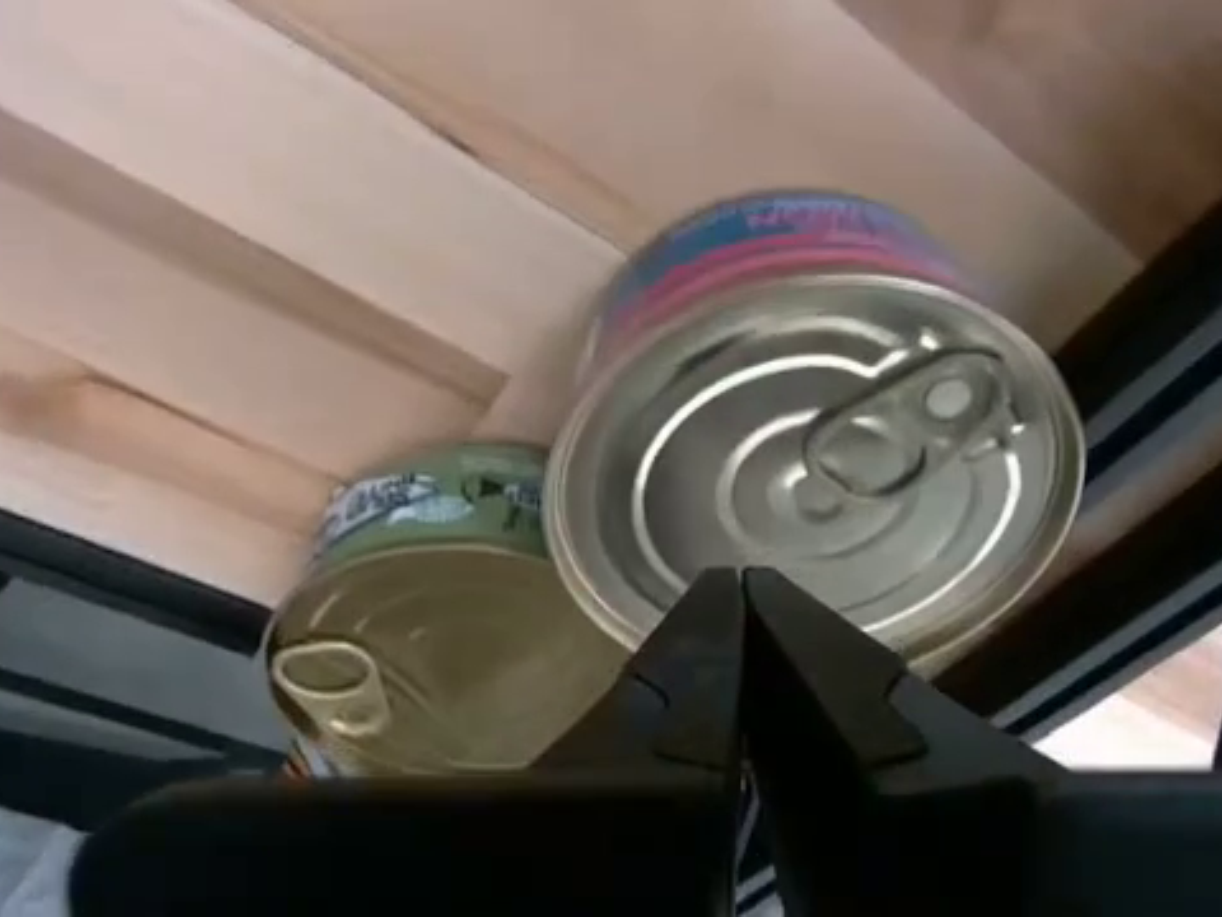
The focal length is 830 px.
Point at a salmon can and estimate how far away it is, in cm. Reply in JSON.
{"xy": [821, 429], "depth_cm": 12.8}
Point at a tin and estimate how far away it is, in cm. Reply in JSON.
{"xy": [441, 661], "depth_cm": 18.0}
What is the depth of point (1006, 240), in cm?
15.4
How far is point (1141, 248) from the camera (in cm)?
15.5
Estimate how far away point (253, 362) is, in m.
0.165
